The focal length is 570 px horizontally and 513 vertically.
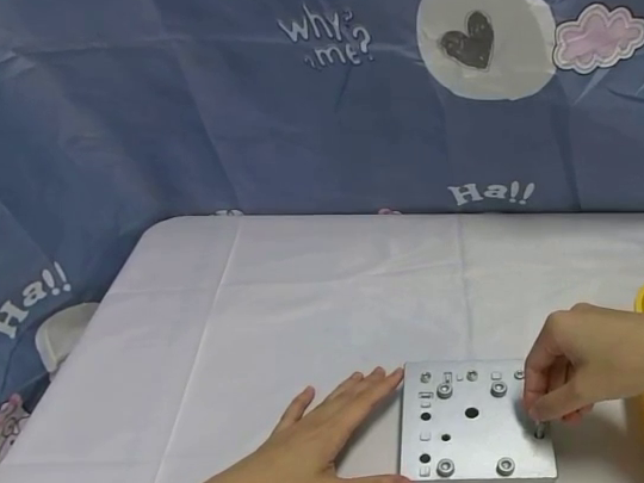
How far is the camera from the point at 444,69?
53.2cm

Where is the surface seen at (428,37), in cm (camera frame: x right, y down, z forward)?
(9.4, -19.6, 51.7)

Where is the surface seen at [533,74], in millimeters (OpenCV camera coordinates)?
(186, -164, 500)

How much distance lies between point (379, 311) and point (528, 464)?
248 millimetres

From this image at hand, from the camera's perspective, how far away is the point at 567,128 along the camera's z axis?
541 millimetres

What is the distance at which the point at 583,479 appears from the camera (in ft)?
1.33

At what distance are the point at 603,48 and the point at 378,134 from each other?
23.5cm

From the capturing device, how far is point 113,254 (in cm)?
74.6

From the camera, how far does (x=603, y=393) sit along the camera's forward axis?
1.085 feet

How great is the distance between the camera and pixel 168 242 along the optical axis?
0.73 m

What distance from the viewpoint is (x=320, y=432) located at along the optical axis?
43.2cm

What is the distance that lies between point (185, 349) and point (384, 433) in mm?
229

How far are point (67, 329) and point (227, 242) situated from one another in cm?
20.1

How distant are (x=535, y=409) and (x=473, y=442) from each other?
58 millimetres

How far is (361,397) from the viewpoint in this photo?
18.41 inches

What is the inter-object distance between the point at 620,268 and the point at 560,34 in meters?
0.27

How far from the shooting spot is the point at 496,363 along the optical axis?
467 millimetres

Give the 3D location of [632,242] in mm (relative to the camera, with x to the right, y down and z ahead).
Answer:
(352, -2, 603)
